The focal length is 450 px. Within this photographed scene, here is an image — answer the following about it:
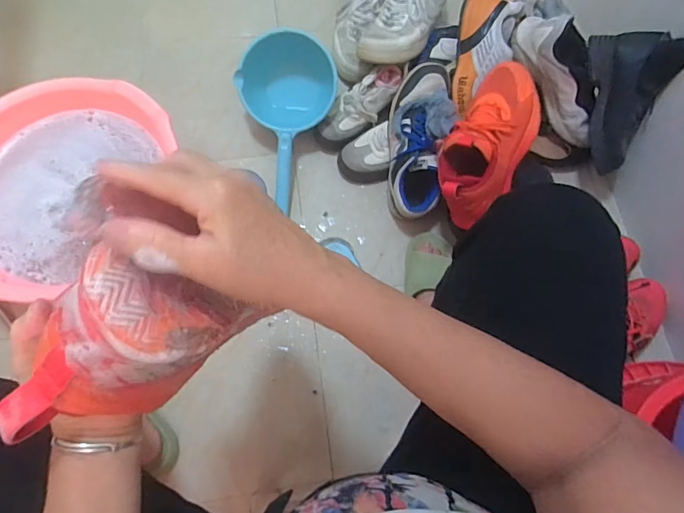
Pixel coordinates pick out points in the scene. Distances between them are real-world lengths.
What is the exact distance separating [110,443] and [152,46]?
900mm

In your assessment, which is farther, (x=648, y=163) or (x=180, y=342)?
(x=648, y=163)

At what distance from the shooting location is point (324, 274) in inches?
10.30

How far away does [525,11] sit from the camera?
2.681ft

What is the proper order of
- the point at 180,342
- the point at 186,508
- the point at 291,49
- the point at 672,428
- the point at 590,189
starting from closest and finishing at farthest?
the point at 180,342
the point at 186,508
the point at 672,428
the point at 291,49
the point at 590,189

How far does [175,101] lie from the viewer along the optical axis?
901 mm

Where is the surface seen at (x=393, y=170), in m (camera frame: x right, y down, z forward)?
(0.092, -0.157, 0.794)

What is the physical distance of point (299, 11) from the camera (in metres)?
0.996

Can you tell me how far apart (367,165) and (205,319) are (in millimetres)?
624

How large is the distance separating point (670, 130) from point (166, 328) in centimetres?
85.6

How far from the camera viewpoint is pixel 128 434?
12.97 inches

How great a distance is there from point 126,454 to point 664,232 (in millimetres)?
892

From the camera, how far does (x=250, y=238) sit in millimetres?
249

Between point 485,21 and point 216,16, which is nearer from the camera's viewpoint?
point 485,21

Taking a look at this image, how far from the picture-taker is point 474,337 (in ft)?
0.919

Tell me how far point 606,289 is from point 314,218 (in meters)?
0.574

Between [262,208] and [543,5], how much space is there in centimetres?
88.5

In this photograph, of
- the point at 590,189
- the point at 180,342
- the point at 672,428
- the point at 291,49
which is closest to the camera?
the point at 180,342

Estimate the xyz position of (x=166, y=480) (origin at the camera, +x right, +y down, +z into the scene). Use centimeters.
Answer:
(-27.6, 34.8, 72.3)

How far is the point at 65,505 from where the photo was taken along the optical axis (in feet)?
0.994

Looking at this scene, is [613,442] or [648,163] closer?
[613,442]

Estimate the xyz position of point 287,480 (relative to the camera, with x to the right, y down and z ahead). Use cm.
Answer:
(-8.9, 36.2, 75.1)

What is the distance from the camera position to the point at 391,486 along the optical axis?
1.149 feet
